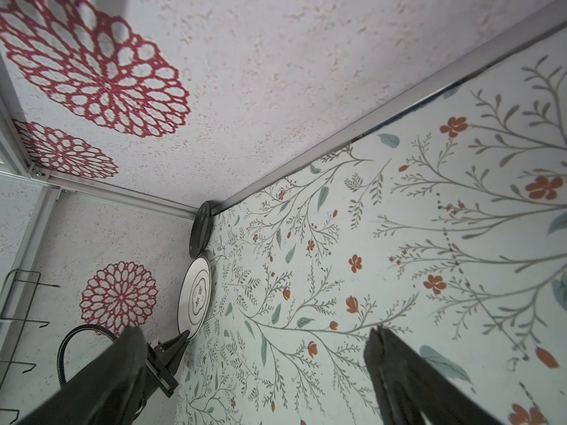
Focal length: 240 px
Q1. Measure how far pixel (314, 337) and pixel (531, 18) are from each other. [m]
A1. 0.334 m

Q2. Measure how far pixel (132, 259) and pixel (342, 197) are from each other. [m]
A2. 0.582 m

Q3. Measure how far pixel (360, 385) and pixel (60, 35) are from each other. [m]
A3. 0.451 m

Q4. What is the depth value of pixel (447, 318) in m?
A4. 0.194 m

